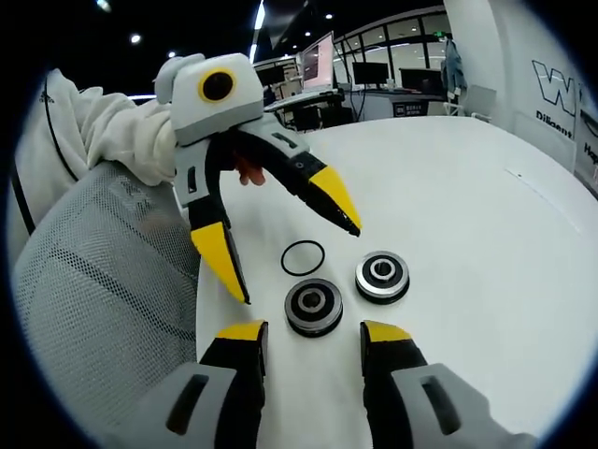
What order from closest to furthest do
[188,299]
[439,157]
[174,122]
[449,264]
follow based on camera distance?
1. [174,122]
2. [449,264]
3. [188,299]
4. [439,157]

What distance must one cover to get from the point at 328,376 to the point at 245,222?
0.211 metres

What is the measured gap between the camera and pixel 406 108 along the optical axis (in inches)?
64.68

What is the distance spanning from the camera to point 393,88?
173.5cm

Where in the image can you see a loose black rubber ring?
[304, 257]

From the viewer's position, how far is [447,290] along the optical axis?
0.129m

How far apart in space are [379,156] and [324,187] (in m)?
0.272

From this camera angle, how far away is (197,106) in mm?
103

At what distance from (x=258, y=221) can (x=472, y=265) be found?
0.252m

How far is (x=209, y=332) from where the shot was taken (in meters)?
0.142

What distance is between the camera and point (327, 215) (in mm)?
134

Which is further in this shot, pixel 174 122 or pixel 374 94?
pixel 374 94

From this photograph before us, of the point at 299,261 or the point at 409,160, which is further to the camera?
the point at 409,160

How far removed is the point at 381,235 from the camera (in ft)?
0.627

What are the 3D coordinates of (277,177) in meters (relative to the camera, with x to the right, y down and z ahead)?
(-0.023, -0.040, 0.146)

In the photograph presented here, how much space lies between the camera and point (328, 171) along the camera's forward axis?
0.422 ft

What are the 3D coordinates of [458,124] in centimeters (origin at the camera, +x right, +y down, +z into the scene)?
(56.2, -39.4, 50.5)

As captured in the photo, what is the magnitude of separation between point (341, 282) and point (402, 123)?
61.2 cm
